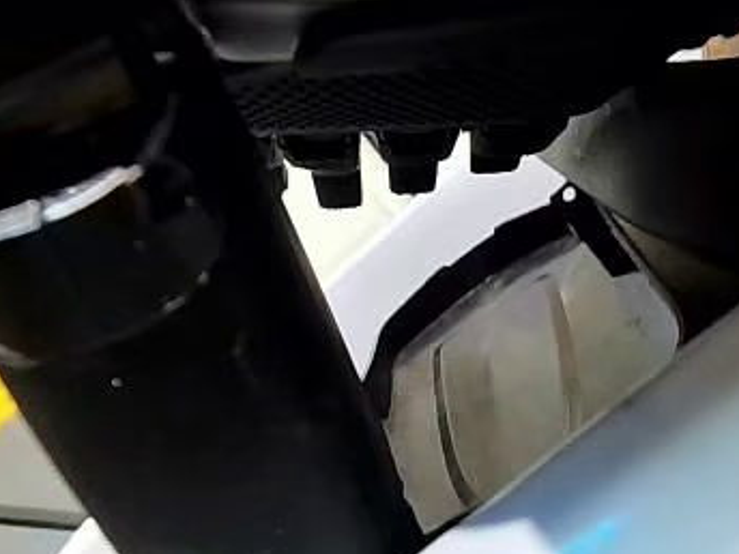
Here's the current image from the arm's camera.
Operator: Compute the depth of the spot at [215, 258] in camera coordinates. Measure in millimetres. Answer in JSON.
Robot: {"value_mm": 58}
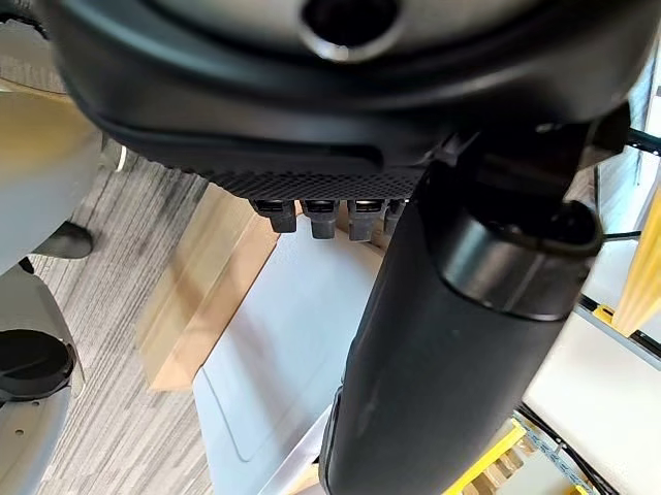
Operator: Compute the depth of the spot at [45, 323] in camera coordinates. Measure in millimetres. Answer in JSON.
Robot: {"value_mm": 346}
